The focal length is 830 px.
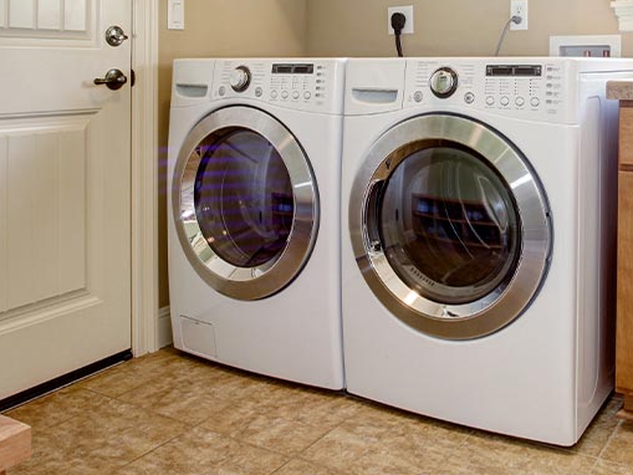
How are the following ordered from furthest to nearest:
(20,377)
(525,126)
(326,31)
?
1. (326,31)
2. (20,377)
3. (525,126)

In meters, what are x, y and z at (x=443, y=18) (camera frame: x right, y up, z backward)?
(0.46, 0.80, -3.00)

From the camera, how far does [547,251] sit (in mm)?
1934

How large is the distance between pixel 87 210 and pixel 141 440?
74cm

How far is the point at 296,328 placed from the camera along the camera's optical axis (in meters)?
2.41

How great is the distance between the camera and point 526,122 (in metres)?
1.93

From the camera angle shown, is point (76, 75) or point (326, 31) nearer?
point (76, 75)

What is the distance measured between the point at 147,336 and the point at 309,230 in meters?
0.77

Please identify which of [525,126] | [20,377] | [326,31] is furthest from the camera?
[326,31]

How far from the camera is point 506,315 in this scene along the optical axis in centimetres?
201

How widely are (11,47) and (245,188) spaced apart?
29.4 inches

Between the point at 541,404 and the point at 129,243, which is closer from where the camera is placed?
the point at 541,404

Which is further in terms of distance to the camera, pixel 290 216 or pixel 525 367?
pixel 290 216

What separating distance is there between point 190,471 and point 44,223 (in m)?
0.86

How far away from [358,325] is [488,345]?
39 cm

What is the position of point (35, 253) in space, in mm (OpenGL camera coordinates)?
(-785, -44, -2364)

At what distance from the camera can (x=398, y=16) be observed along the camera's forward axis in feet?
10.1

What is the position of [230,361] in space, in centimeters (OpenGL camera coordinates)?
(-27, -39, -260)

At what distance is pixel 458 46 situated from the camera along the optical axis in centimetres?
298

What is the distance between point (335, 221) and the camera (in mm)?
2294

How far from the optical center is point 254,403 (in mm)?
2369

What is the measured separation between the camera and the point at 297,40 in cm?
336

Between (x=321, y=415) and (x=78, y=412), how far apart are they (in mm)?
665
